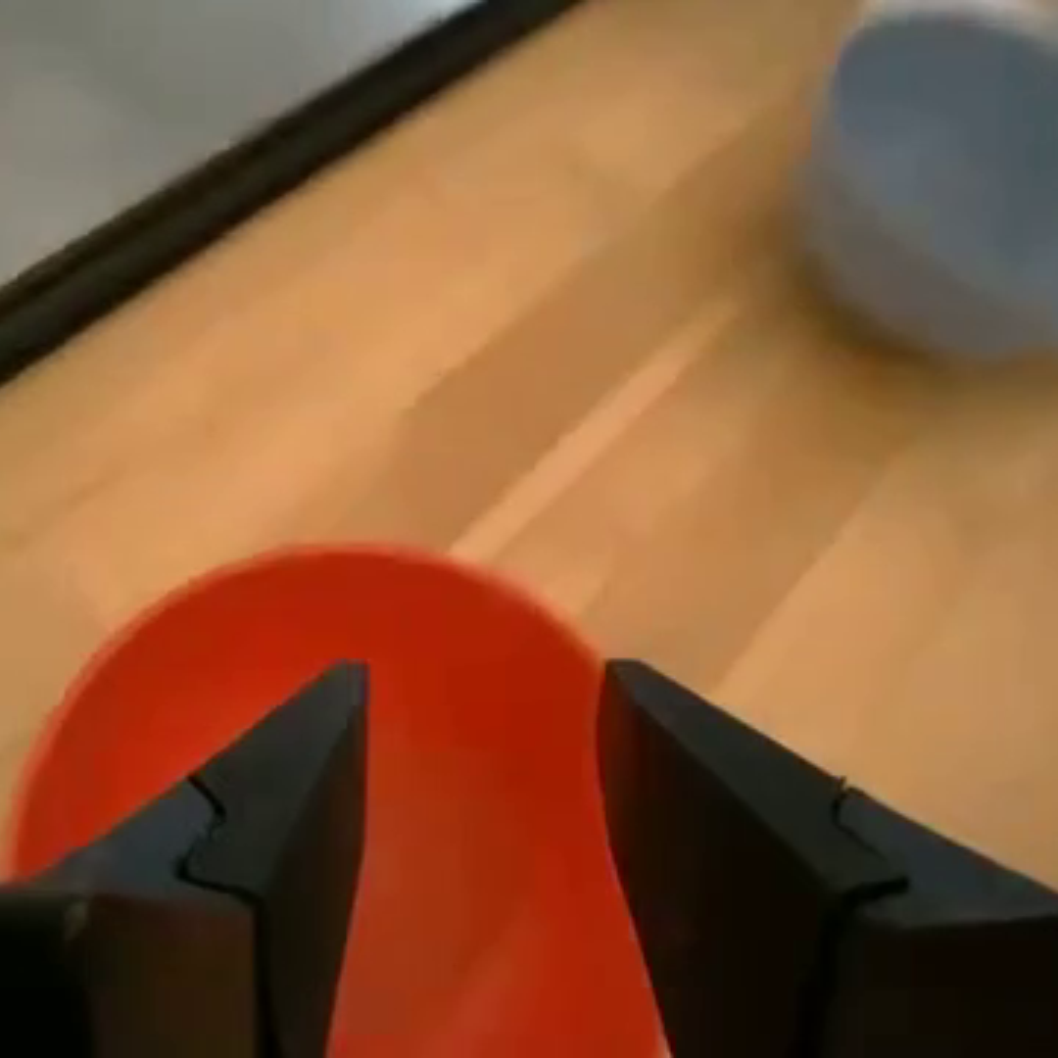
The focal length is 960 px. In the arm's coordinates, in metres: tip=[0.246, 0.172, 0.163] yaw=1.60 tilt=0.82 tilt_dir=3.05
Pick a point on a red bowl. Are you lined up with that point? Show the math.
Red bowl: pixel (439, 706)
Spot straight below the gripper: (359, 890)
Offset right in the image ≈ 0.019 m
Offset up in the image ≈ 0.047 m
Image right, in the arm's axes = (cos(yaw), sin(yaw)) = (cos(1.60), sin(1.60)) = (-0.029, 1.000)
Image up, in the arm's axes = (-sin(yaw), cos(yaw)) = (-1.000, -0.029)
Move = offset right · image right + offset up · image up = 0.019 · (-0.029, 1.000) + 0.047 · (-1.000, -0.029) = (-0.048, 0.018) m
New position = tip + move = (0.246, 0.172) + (-0.048, 0.018) = (0.198, 0.190) m
Length of the move = √((-0.048)² + 0.018²) = 0.051 m
Lined up (within 0.02 m)? 0.051 ≥ 0.02, so no
